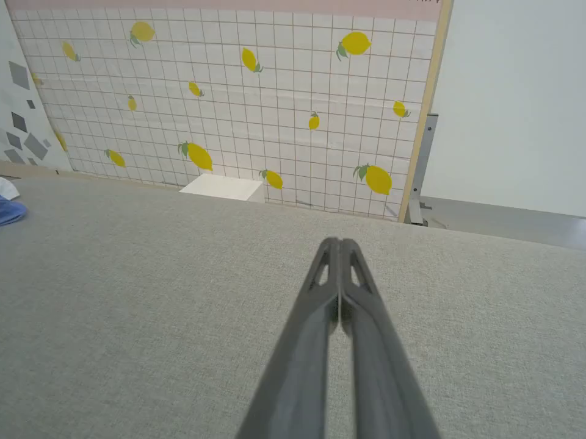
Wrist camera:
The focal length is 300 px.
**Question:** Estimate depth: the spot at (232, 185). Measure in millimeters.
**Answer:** approx. 997 millimeters

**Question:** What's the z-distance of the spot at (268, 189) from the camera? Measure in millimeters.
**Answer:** approx. 1024 millimeters

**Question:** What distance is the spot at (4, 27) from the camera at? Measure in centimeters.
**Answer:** approx. 98 centimeters

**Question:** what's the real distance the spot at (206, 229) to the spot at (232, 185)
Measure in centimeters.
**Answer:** approx. 62 centimeters

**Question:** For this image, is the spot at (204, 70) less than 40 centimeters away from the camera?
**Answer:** no

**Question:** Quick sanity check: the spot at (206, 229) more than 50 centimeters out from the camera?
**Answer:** no

